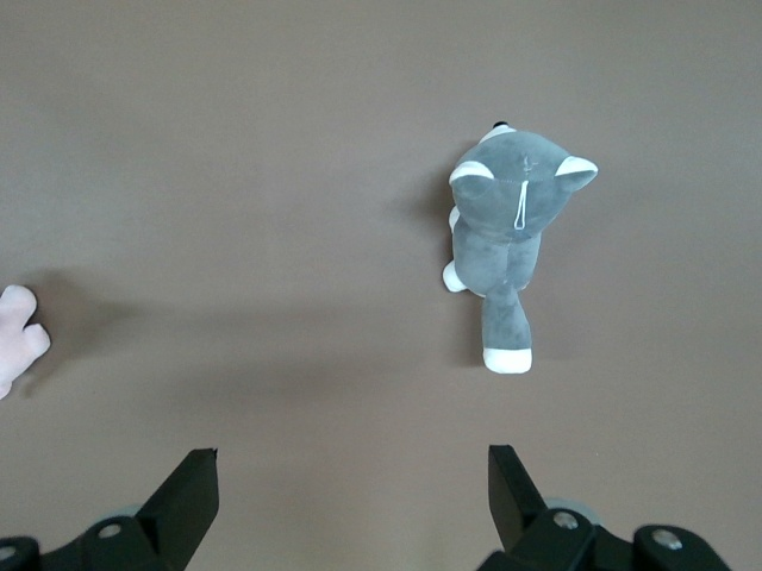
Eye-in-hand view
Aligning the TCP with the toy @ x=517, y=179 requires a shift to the right.
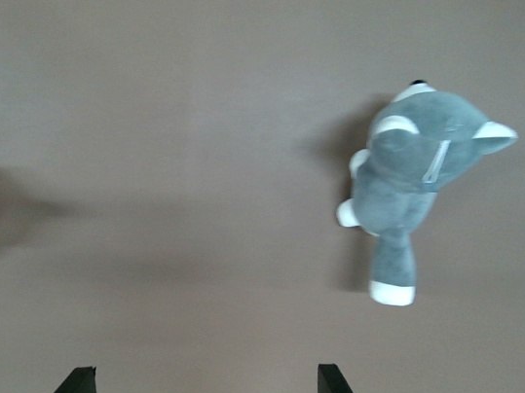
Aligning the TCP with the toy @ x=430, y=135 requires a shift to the right.
